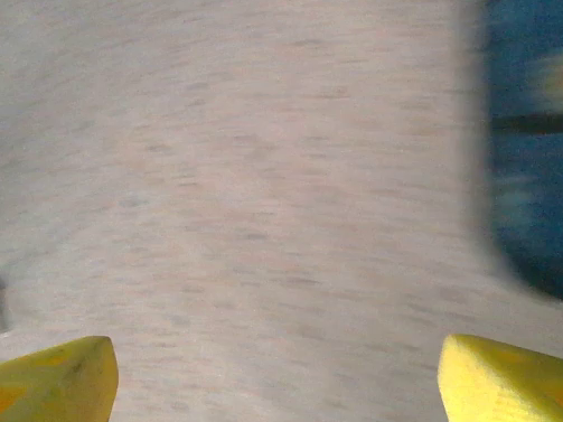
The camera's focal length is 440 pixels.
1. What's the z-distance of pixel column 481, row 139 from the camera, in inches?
6.2
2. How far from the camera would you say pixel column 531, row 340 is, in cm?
14.4
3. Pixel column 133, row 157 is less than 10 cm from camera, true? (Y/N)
N
